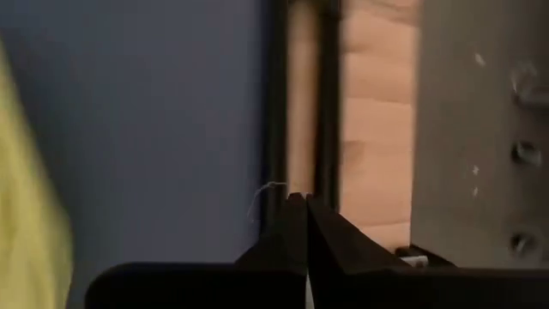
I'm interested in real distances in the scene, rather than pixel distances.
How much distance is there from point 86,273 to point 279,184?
17.3 centimetres

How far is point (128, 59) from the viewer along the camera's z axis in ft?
0.746

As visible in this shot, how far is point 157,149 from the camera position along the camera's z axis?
0.772 ft

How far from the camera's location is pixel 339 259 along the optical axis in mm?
61

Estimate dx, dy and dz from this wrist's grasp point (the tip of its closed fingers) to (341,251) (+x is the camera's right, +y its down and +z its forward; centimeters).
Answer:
(0.5, 0.3, -4.6)

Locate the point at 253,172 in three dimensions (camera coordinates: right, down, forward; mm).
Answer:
(-21, 16, 267)

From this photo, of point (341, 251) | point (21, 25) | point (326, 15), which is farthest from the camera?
point (326, 15)

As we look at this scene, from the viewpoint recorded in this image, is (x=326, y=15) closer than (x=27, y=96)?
No

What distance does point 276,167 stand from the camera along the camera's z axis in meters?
0.270

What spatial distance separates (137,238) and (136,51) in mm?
155

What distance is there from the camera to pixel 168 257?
0.779 feet

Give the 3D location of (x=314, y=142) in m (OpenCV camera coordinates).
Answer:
(0.040, -0.014, 0.284)

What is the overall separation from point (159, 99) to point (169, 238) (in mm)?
119

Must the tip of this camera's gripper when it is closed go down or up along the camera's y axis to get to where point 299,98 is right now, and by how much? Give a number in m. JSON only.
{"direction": "up", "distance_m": 0.076}

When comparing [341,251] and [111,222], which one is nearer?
[341,251]

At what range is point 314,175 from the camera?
0.924 feet

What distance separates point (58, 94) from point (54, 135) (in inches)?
1.22

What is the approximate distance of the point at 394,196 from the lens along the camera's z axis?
330 millimetres

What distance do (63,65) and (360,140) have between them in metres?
0.280

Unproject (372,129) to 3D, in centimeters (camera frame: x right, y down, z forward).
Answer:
(11.2, -3.0, 31.7)

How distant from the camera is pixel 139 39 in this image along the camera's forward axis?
0.231 meters

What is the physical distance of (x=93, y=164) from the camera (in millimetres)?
217

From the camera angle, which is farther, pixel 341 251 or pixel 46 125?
pixel 46 125

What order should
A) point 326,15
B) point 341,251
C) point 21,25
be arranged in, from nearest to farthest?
1. point 341,251
2. point 21,25
3. point 326,15

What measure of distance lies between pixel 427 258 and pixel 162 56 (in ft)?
1.186

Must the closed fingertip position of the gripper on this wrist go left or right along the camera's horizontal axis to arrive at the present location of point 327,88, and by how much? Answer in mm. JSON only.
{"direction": "right", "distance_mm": 43}

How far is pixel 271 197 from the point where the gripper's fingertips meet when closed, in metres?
0.161
